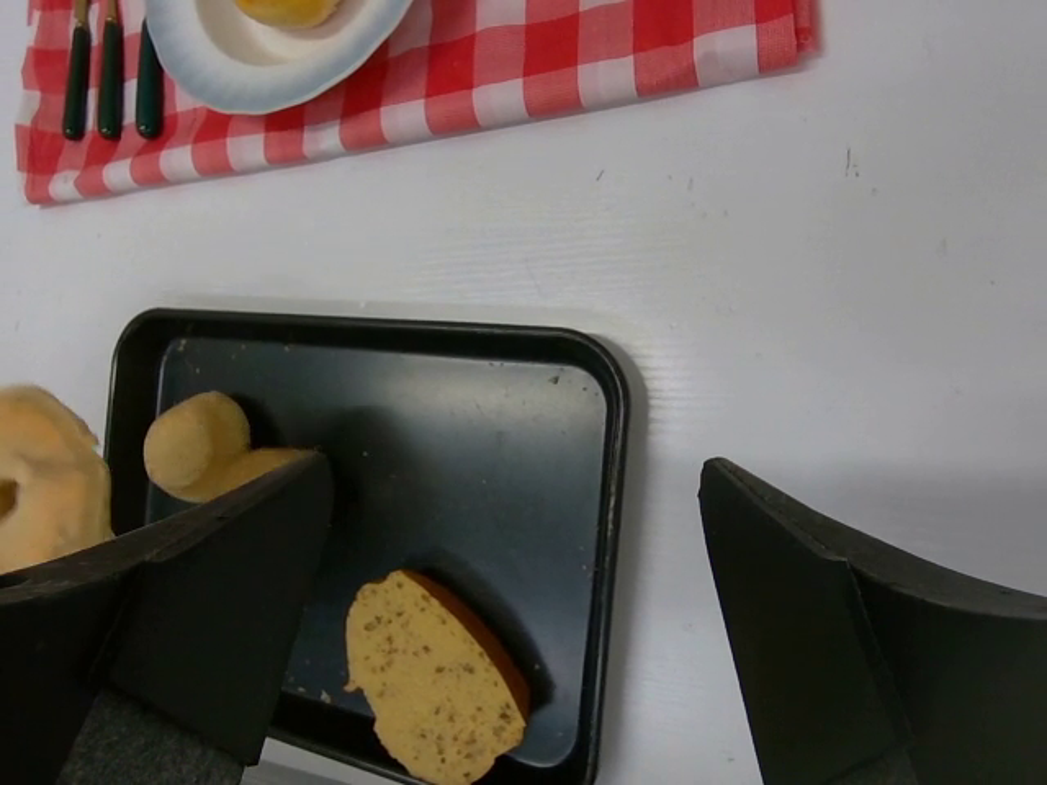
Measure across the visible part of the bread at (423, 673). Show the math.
Real size ≈ 10.6 cm
Opposite edges: (356, 598), (496, 756)
Size in pixels = √((496 - 356)² + (756 - 598)²) = 211 px
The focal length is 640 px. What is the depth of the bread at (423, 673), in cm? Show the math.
Distance = focal length · real size / size in pixels = 640 · 10.6 / 211 = 32.2 cm
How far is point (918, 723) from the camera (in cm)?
6.4
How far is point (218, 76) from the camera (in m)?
0.368
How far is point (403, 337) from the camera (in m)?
0.350
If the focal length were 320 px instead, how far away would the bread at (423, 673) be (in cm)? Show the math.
Distance = focal length · real size / size in pixels = 320 · 10.6 / 211 = 16.1 cm
